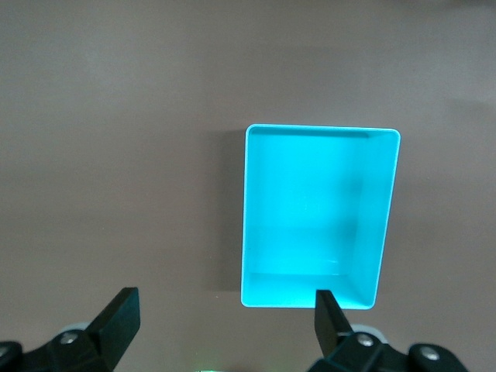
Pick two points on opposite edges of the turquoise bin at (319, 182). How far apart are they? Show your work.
Real size ≈ 25.9 cm
Edges: (244, 214), (388, 219)
Size in pixels = √((388 - 244)² + (219 - 214)²) = 144 px
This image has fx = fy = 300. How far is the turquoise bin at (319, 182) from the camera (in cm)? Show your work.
Depth = focal length · real size / size in pixels = 300 · 25.9 / 144 = 54.0 cm
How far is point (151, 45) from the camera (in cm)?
52.5
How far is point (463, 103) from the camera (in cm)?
54.8
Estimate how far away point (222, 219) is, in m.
0.598
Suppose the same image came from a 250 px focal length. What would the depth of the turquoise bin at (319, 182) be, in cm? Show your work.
Depth = focal length · real size / size in pixels = 250 · 25.9 / 144 = 45.0 cm
